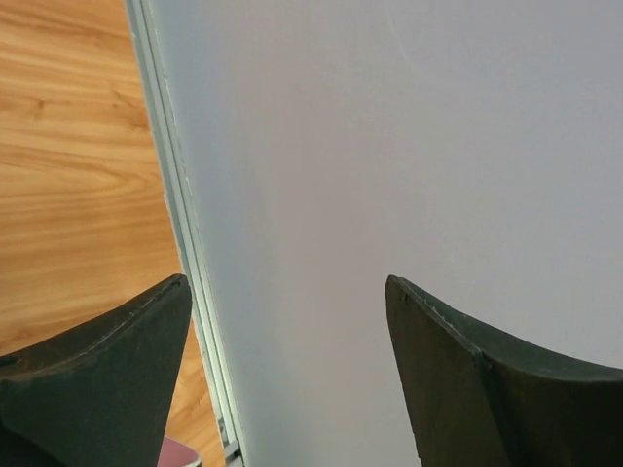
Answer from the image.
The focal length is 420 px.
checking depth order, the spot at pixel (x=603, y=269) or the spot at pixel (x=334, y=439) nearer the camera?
The spot at pixel (x=603, y=269)

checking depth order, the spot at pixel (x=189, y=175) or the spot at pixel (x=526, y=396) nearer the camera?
The spot at pixel (x=526, y=396)

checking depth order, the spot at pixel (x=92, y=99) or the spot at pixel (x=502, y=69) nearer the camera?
The spot at pixel (x=502, y=69)

